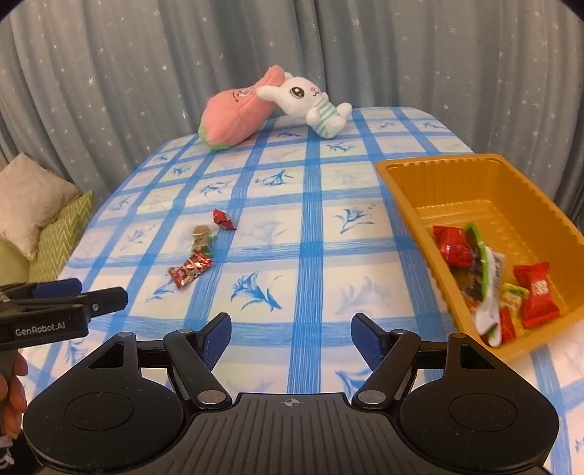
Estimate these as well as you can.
| the orange tray at (511,205) depth value | 27.9 centimetres. |
| depth to the green-edged pouch at (484,267) | 19.2 centimetres. |
| estimated depth of the point at (106,192) | 100.2 centimetres. |
| more distant of the point at (270,377) / the point at (310,44) | The point at (310,44). |
| range to the point at (123,220) | 45.6 centimetres. |
| the point at (135,88) behind the point at (273,182) (depth) | 23.4 centimetres. |
